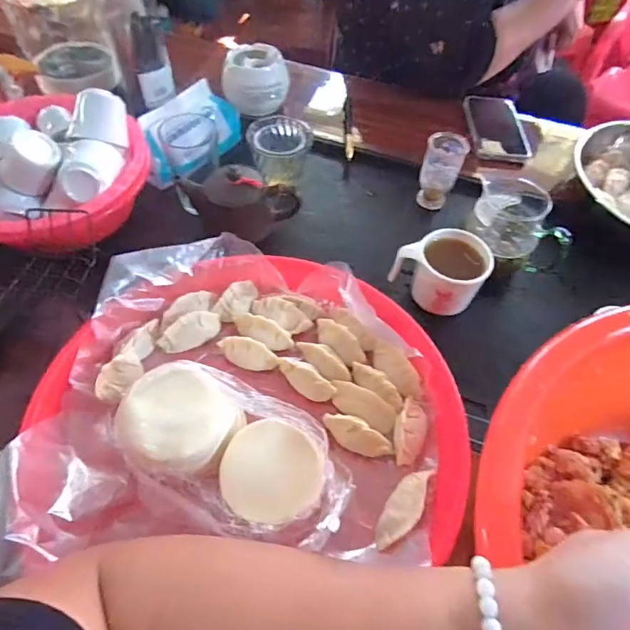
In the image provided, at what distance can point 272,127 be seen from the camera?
605 mm

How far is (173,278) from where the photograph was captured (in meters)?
0.445

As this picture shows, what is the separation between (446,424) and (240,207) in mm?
339

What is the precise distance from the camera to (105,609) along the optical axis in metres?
0.213

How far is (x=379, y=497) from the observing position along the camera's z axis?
38.8 cm

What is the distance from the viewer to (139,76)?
63.5cm

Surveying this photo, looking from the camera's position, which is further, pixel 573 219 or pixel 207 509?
pixel 573 219

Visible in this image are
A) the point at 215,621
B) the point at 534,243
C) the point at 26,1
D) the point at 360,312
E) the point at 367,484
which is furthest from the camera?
the point at 26,1

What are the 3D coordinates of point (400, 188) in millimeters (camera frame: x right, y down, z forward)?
(122, -180, 648)

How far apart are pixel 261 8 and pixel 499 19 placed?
1.324 meters

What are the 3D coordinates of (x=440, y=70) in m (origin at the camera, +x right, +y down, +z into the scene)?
(0.195, -0.378, 0.707)

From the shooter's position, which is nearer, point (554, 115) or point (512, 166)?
point (512, 166)

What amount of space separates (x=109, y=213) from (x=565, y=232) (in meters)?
0.487

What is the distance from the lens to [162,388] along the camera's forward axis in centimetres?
35.0

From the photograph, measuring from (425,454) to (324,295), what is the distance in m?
0.196

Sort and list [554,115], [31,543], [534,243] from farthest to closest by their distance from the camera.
[554,115]
[534,243]
[31,543]

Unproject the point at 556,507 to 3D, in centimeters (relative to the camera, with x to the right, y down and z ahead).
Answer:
(18.7, 14.9, 35.3)

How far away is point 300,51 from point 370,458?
1.803 m

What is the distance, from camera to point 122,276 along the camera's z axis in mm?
452

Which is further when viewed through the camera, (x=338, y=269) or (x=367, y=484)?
(x=338, y=269)

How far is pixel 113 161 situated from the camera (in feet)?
1.716

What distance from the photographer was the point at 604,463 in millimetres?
387

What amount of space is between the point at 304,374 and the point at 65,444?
0.703 ft
